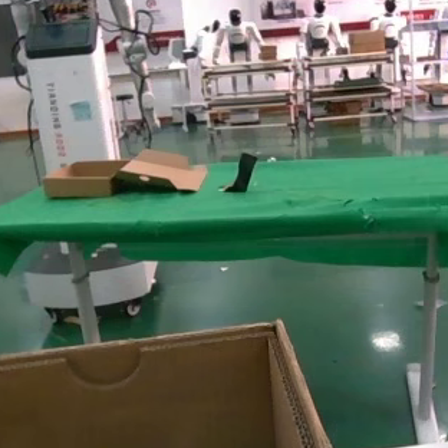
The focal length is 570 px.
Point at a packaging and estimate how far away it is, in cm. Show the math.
Pixel: (365, 42)
Edges: (349, 43), (383, 41)
Size in the image = √((383 − 349)² + (43 − 41)²) = 34 px
Real size ≈ 39.6 cm
Distance = focal length × real size ÷ size in the image = 570 × 39.6 ÷ 34 = 663.9 cm
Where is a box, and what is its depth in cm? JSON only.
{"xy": [177, 422], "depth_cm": 38.9}
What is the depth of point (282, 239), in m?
1.180
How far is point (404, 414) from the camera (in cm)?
163.2
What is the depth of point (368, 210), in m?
1.123
